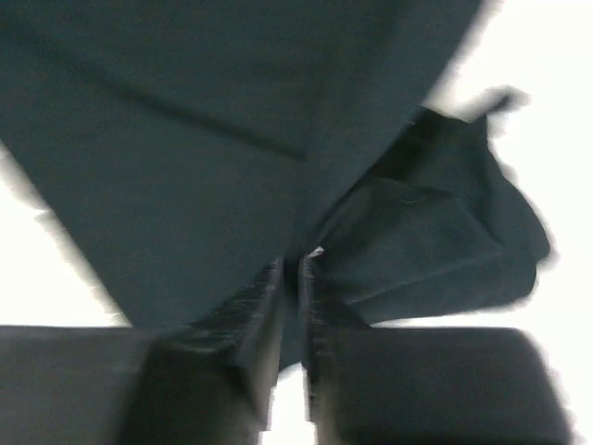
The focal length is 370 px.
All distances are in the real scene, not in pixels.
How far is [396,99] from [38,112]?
0.199 metres

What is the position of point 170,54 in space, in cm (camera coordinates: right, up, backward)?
(-7.2, 9.0, -19.5)

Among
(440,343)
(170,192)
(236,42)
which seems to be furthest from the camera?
(170,192)

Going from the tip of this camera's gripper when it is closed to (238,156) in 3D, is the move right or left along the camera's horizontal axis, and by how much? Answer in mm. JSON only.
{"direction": "left", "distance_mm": 34}

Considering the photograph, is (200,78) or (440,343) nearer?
(440,343)

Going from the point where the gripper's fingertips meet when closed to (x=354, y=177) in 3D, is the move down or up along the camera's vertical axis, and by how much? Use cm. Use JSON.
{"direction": "up", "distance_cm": 4.4}

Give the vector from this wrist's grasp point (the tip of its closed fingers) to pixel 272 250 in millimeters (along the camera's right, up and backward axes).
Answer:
(-15, -1, -90)

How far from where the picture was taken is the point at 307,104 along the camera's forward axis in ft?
0.696

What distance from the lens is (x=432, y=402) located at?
0.030 meters

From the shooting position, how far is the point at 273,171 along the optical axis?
0.222m

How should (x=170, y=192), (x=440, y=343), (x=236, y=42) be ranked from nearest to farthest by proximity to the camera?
1. (x=440, y=343)
2. (x=236, y=42)
3. (x=170, y=192)

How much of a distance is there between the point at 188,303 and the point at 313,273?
15.3cm

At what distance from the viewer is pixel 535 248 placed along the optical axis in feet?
0.867

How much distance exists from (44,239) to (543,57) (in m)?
0.339

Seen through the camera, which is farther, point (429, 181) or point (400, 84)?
point (429, 181)

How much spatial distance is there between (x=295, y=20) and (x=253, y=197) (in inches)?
4.05

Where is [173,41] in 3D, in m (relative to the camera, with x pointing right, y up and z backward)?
(-0.070, 0.096, -0.194)

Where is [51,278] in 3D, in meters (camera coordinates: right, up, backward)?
(-0.162, -0.037, -0.231)

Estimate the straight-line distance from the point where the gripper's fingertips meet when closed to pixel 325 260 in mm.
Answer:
70

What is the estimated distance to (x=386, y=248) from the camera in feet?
0.717

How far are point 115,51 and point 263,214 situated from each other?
120mm

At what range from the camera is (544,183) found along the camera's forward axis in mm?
262

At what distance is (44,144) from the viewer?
202mm

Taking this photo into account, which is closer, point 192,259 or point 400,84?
point 400,84

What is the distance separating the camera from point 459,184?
9.13 inches

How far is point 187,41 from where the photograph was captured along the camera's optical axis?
0.194 m
